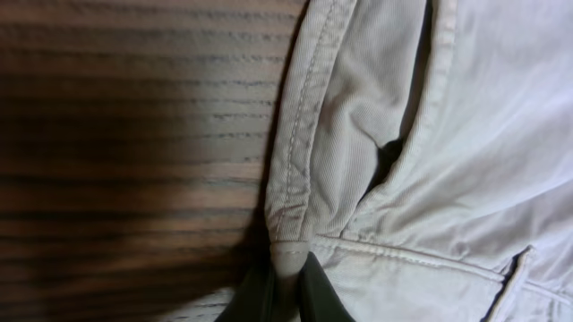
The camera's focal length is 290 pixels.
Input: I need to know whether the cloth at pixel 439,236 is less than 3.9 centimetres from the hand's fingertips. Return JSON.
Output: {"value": false}
